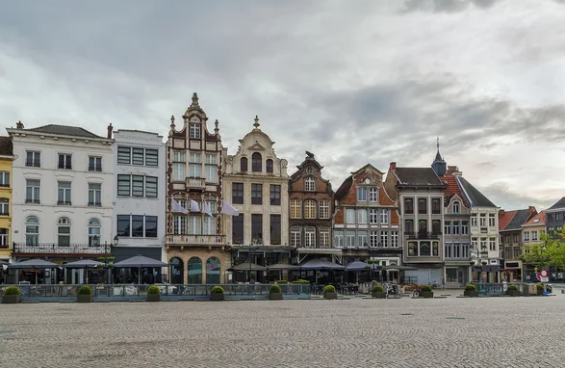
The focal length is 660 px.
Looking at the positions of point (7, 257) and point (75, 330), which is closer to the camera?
point (75, 330)

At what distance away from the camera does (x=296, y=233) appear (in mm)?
62668

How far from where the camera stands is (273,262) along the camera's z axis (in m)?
60.9

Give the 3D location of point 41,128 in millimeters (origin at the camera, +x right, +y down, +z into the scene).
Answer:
(-20072, -4616, 55320)

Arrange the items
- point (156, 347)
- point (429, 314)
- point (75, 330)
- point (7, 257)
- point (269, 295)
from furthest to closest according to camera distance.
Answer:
point (7, 257) → point (269, 295) → point (429, 314) → point (75, 330) → point (156, 347)

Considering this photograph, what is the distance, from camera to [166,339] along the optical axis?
17.8 metres

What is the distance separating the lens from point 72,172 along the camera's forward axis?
181 ft

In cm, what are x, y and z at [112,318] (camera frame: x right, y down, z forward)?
(-646, 509, 2516)

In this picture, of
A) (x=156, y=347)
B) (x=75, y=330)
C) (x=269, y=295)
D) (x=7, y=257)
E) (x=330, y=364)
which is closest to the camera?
(x=330, y=364)

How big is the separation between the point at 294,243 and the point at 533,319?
1489 inches

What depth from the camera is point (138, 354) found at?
14.9 meters

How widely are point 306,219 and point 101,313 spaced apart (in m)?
36.6

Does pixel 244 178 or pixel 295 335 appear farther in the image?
pixel 244 178

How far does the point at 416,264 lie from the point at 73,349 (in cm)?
5590

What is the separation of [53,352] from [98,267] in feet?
110

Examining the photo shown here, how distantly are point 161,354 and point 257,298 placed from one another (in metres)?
26.6

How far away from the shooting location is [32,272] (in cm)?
5216

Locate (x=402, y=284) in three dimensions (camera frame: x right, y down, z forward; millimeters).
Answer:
(10462, 8747, 57714)

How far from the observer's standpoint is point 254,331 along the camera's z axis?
19915mm

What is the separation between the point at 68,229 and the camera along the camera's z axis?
2142 inches

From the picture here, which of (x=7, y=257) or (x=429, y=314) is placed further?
(x=7, y=257)

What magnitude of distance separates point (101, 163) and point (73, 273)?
9.46 m

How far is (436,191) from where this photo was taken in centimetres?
6976
